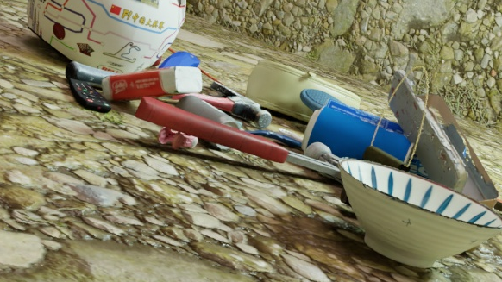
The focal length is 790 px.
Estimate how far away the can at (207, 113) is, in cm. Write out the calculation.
Edges: (189, 94), (235, 129)
Real size ~ 7.5 cm
Apparent size = sqrt((235 - 189)**2 + (129 - 94)**2) = 58 px
Depth = focal length * real size / apparent size = 790 * 7.5 / 58 = 102.2 cm
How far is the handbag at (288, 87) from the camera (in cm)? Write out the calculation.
Edges: (252, 70), (358, 107)
Real size ~ 21.6 cm
Apparent size = sqrt((358 - 252)**2 + (107 - 70)**2) = 112 px
Depth = focal length * real size / apparent size = 790 * 21.6 / 112 = 152.4 cm
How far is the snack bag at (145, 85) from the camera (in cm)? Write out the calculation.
Edges: (101, 88), (201, 77)
Real size ~ 13.5 cm
Apparent size = sqrt((201 - 101)**2 + (88 - 77)**2) = 101 px
Depth = focal length * real size / apparent size = 790 * 13.5 / 101 = 105.6 cm
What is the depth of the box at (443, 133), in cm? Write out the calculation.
Edges: (401, 70), (479, 202)
Real size ~ 21.8 cm
Apparent size = sqrt((479 - 401)**2 + (202 - 70)**2) = 153 px
Depth = focal length * real size / apparent size = 790 * 21.8 / 153 = 112.6 cm
